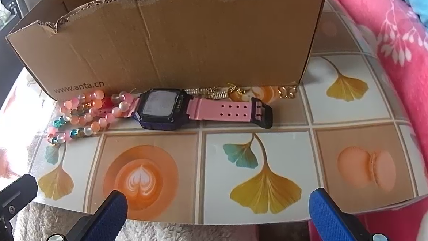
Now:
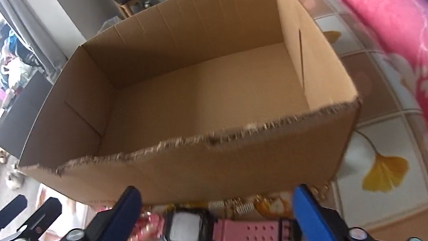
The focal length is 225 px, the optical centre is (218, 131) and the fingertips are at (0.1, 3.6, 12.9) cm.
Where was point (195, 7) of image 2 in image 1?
out of view
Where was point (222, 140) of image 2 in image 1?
out of view
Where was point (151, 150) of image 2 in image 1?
out of view
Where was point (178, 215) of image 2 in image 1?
[155, 92]
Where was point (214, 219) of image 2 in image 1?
[189, 96]
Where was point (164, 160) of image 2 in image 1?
[172, 3]
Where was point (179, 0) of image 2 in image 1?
out of view
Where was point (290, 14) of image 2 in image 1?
out of view
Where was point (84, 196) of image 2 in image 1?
[61, 80]
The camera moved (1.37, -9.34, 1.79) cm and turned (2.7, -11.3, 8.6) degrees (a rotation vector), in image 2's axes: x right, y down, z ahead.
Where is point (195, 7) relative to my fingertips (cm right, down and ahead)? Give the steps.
Match in image 1: out of view, so can't triangulate
Depth ≈ 24.7 cm
Right of the camera ≈ -2.9 cm
Down from the camera ≈ -15.3 cm
From the fingertips = (right, down, depth) - fingertips = (-2.9, -15.3, 24.7) - (0.1, 3.6, 12.9) = (-3.0, -18.9, 11.8) cm
Would closing now pinch that exact spot? no
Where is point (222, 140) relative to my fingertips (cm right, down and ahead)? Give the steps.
Match in image 1: out of view, so can't triangulate
Depth ≈ 10.8 cm
Right of the camera = (x - centre x) × depth / focal length = (222 - 218) × 10.8 / 225 = 0.2 cm
Down from the camera = (y - centre y) × depth / focal length = (140 - 131) × 10.8 / 225 = 0.4 cm
From the fingertips = (right, down, depth) - fingertips = (0.2, 0.4, 10.8) - (0.1, 3.6, 12.9) = (0.1, -3.2, -2.1) cm
Would closing now pinch that exact spot? no
